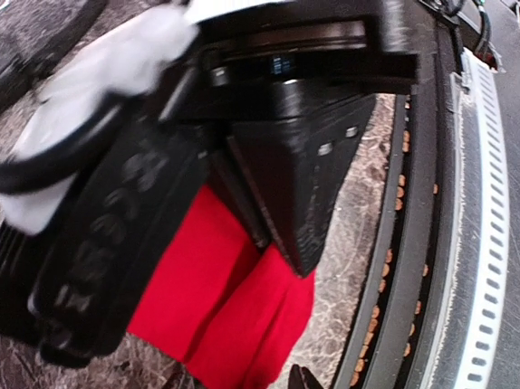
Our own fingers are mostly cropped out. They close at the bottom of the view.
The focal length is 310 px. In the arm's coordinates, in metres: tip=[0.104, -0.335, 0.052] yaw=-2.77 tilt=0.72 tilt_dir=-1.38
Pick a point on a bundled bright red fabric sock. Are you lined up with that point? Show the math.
Bundled bright red fabric sock: at (225, 308)
Where the gripper would land, going straight down: (232, 369)
Error right in the picture ≈ -0.001 m
Error up in the picture ≈ 0.025 m
Picture right, in the arm's axes = (cos(yaw), sin(yaw)) = (cos(-2.77), sin(-2.77)) = (-0.932, -0.363)
Picture up, in the arm's axes = (-sin(yaw), cos(yaw)) = (0.363, -0.932)
Move = error right × picture right + error up × picture up = -0.001 × (-0.932, -0.363) + 0.025 × (0.363, -0.932) = (0.010, -0.023) m
Goal = tip + move = (0.104, -0.335) + (0.010, -0.023) = (0.114, -0.358) m
Length of the move = √(0.010² + (-0.023)²) = 0.025 m
Lined up (within 0.02 m)? 0.025 ≥ 0.02, so no
